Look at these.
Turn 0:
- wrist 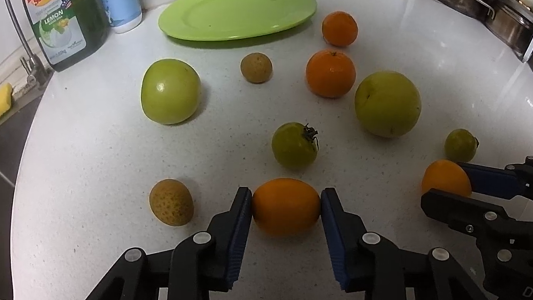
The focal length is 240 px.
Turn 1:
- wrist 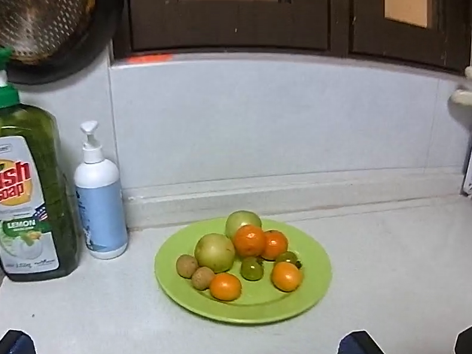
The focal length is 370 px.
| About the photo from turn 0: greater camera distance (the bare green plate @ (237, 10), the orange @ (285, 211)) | the bare green plate |
